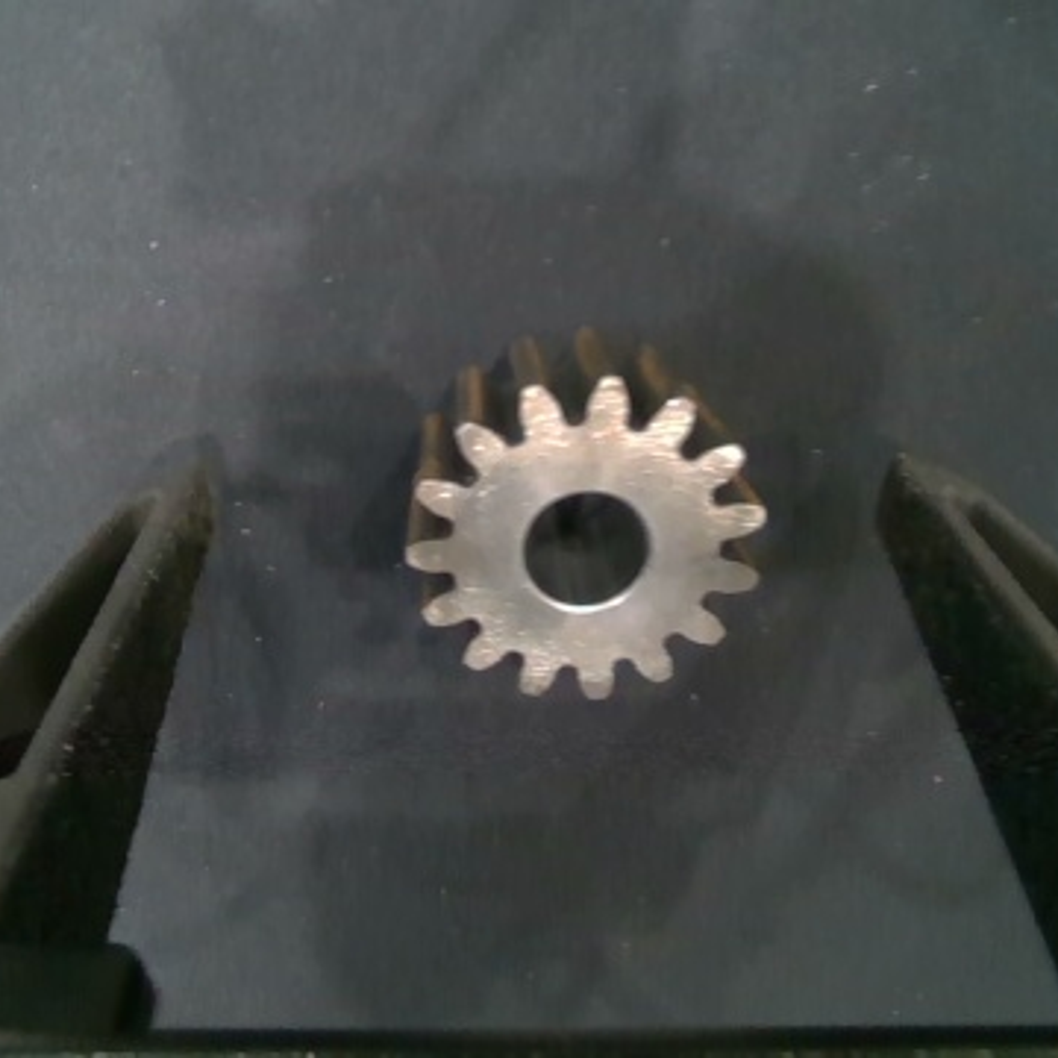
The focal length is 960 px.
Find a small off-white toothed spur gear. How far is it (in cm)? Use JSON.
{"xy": [583, 553], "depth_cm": 12.8}
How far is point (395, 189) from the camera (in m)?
0.120
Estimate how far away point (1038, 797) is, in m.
0.091
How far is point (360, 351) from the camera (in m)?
0.128
